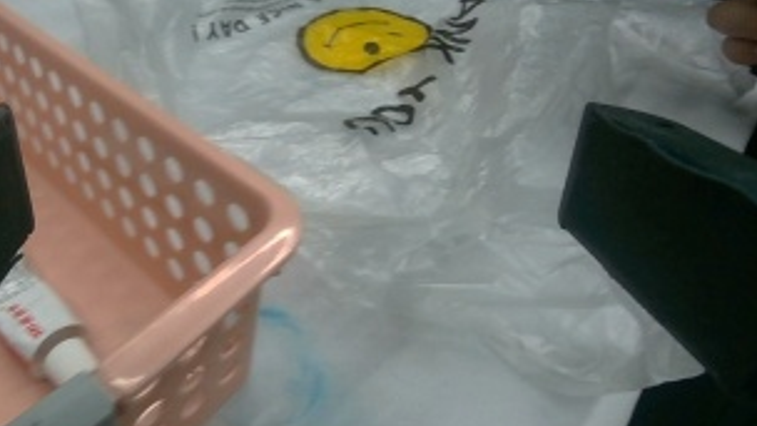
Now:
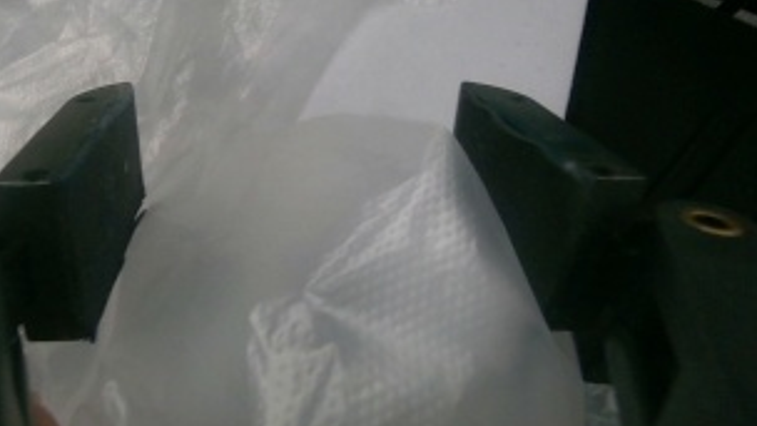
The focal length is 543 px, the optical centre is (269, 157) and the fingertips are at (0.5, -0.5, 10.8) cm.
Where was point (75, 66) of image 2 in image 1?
[424, 164]
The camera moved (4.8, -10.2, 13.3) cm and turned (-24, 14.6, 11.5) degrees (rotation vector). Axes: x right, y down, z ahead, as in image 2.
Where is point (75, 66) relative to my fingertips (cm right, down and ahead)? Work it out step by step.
Same point in image 1: (424, 164)
Lens distortion: small
Corrected for the turn = (424, 164) rotated by (24, -14.6, -11.5) degrees = (262, -91)
Shift in x = 262 - 75 = 187 px
Pixels from centre = 262 - 269 = -7 px
Depth = (focal length * move right - pixels from centre * move ahead) / shift = (543 * 4.8 - (-7) * 13.3) / 187 = (2606.4 - (-93.1)) / 187 = 2699.5 / 187 = 14.4 cm
Right of the camera = (x - centre x) * depth / focal length = (75 - 269) * 14.4 / 543 = -5.1 cm
Down from the camera = (y - centre y) * depth / focal length = (66 - 157) * 14.4 / 543 = -2.4 cm
From the fingertips = (right, down, depth) - fingertips = (-5.1, -2.4, 14.4) - (0.5, -0.5, 10.8) = (-5.6, -1.9, 3.6) cm
Is that point where the fingertips would close? no
